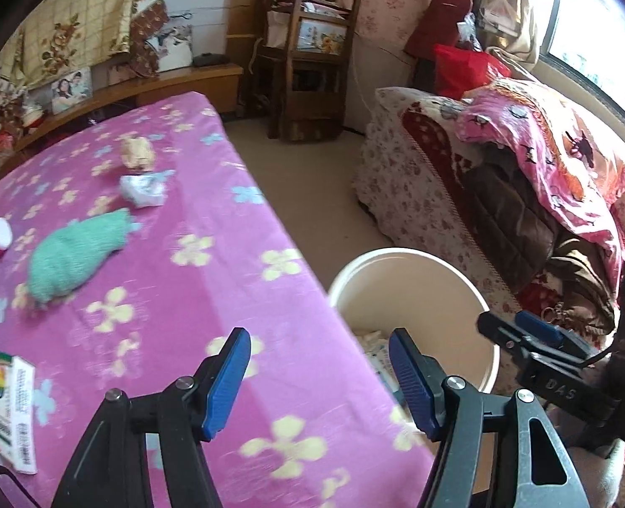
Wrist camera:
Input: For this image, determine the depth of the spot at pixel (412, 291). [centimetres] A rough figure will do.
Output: Approximately 42 cm
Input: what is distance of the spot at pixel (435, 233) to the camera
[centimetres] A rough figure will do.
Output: Approximately 66 cm
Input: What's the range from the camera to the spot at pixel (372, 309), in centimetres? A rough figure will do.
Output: Approximately 46 cm
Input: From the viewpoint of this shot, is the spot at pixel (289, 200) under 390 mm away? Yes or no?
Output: No
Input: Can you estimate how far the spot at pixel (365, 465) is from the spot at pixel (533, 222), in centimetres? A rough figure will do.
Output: Approximately 56 cm
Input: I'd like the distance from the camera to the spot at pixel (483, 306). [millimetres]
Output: Approximately 327 mm
